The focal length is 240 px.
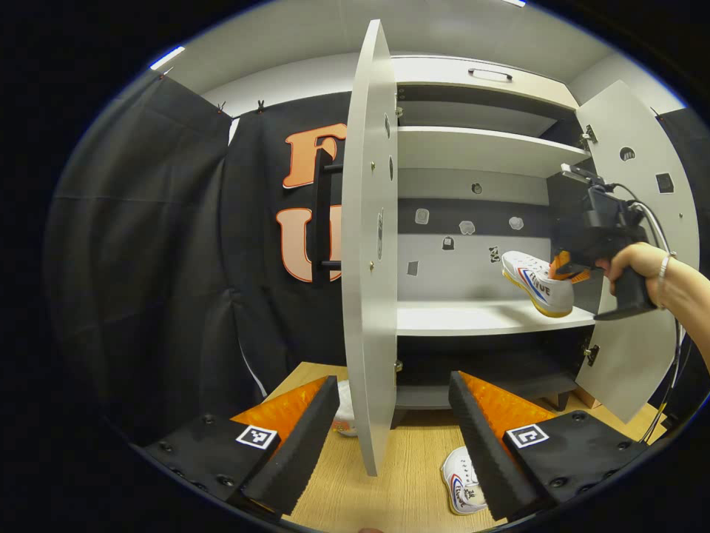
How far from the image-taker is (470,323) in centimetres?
42.1

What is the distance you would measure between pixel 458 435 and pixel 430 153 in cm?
81.8

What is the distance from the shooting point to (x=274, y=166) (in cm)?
83.8

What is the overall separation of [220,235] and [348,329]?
0.90 meters

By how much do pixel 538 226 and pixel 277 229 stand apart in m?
0.91

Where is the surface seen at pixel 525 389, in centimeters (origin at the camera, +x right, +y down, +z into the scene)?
(37.8, 33.1, 36.8)

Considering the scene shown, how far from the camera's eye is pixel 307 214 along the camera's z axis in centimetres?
81.3

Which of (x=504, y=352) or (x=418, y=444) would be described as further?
(x=504, y=352)

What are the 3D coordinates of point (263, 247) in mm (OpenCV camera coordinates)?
(-357, -82, 868)

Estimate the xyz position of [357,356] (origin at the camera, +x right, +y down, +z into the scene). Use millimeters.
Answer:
(0, 82, 177)

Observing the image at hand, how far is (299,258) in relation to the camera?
840 millimetres

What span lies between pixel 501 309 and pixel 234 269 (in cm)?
92.0

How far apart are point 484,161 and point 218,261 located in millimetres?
1004

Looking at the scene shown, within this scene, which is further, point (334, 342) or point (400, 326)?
point (334, 342)

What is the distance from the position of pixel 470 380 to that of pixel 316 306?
765mm

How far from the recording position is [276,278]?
86.8 centimetres

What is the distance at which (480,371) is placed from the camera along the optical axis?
0.49m

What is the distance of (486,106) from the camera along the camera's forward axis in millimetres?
446

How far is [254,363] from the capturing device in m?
0.86

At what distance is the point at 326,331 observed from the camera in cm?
85.3

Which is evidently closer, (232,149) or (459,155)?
(459,155)

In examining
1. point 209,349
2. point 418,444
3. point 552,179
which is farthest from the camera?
point 209,349

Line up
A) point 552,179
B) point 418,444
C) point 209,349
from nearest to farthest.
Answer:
1. point 418,444
2. point 552,179
3. point 209,349
